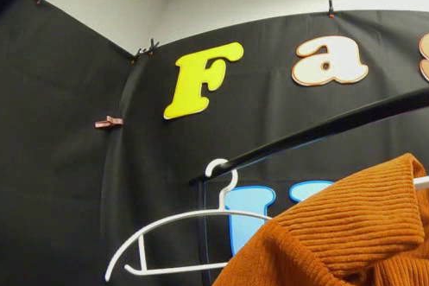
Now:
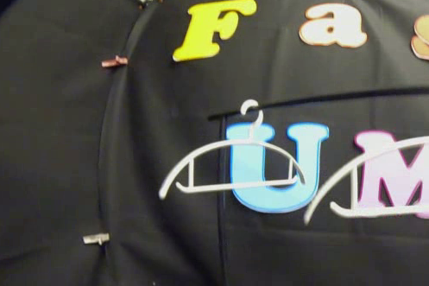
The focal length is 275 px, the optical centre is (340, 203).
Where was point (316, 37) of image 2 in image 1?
[311, 76]
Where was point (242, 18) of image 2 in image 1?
[230, 65]
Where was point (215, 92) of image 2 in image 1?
[206, 152]
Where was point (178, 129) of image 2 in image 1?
[174, 195]
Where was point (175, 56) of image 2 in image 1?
[166, 114]
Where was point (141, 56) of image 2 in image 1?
[135, 115]
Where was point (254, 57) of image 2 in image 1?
[246, 107]
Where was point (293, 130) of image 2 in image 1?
[296, 191]
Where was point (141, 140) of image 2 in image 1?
[140, 206]
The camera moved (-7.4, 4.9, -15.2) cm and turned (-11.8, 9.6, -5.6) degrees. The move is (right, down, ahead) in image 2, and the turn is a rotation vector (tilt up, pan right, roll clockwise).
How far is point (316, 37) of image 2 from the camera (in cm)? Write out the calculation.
In image 1: (311, 76)
Lens distortion: too large to triangulate
Estimated depth: about 79.4 cm
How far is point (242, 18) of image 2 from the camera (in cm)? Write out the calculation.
In image 1: (230, 65)
Lens distortion: too large to triangulate
Estimated depth: about 73.4 cm
